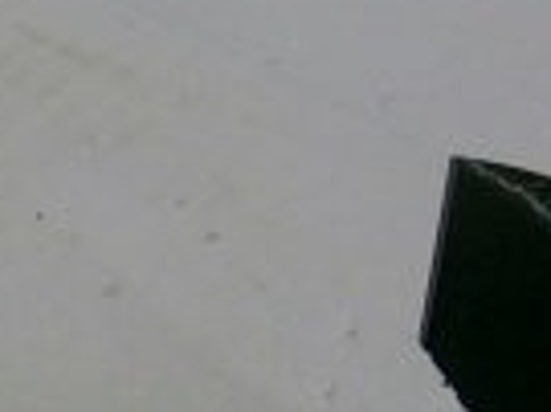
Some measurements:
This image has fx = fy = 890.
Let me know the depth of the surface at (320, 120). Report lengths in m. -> 0.277
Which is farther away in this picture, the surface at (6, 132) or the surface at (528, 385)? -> surface at (6, 132)
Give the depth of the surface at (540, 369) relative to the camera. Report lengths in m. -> 0.099
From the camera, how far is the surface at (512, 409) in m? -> 0.104
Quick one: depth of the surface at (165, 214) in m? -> 0.232
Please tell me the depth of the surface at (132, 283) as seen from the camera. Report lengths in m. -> 0.211
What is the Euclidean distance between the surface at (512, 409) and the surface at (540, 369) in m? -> 0.007
